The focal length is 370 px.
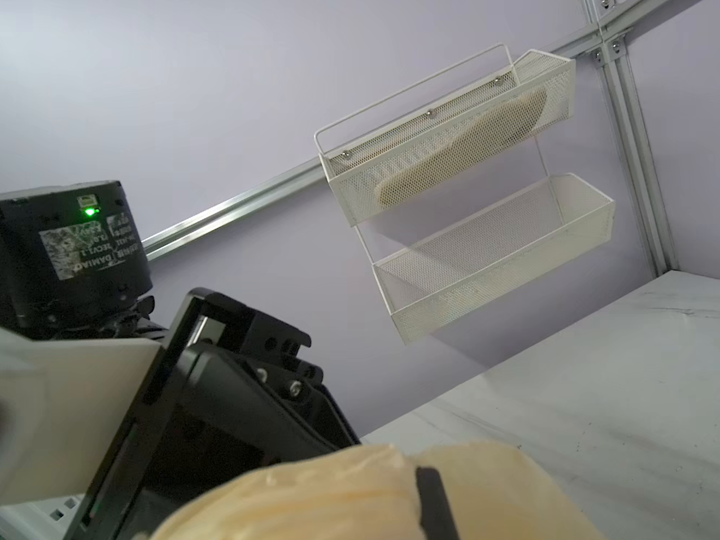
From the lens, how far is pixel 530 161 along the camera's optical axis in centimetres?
56.3

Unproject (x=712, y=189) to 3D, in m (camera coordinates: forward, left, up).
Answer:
(0.468, -0.510, 0.110)

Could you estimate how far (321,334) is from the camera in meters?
0.625

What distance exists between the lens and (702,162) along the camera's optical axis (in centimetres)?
47.1

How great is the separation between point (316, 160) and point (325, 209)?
70 mm

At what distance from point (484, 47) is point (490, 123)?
0.204m

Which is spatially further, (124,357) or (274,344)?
(274,344)

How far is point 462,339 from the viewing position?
630mm

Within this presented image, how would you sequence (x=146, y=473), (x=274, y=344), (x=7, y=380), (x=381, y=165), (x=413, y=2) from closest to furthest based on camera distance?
(x=7, y=380)
(x=146, y=473)
(x=274, y=344)
(x=381, y=165)
(x=413, y=2)

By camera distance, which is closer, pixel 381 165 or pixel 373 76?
pixel 381 165

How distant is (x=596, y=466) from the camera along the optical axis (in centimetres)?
33.7

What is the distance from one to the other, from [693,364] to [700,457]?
13.4 cm

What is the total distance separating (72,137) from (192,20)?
22.5 cm

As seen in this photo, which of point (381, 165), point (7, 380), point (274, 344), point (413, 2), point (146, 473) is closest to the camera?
point (7, 380)

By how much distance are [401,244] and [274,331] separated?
43.6cm

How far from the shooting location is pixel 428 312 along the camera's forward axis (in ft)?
1.563

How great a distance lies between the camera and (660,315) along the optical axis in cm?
48.4

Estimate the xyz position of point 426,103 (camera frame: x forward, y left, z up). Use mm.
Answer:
(565, -106, 240)

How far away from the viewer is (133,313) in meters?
0.200

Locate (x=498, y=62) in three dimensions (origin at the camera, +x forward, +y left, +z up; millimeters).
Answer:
(554, -218, 303)

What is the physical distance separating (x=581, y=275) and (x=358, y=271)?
0.400m

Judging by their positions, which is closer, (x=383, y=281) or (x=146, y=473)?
(x=146, y=473)

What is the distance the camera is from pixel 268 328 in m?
0.173
